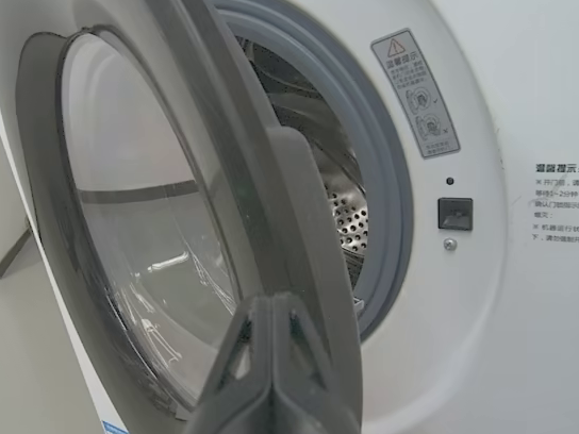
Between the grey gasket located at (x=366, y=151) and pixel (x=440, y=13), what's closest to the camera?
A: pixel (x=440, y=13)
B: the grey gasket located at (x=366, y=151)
A

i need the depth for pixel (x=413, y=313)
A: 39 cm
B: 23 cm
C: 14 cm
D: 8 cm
A

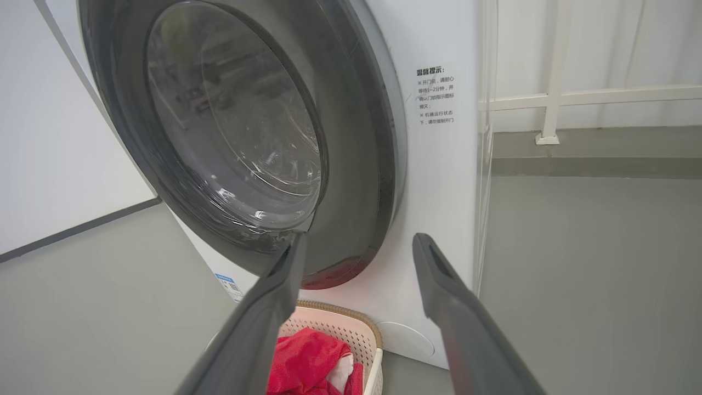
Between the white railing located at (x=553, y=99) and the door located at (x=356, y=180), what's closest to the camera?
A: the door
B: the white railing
A

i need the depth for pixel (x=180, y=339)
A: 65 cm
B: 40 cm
A

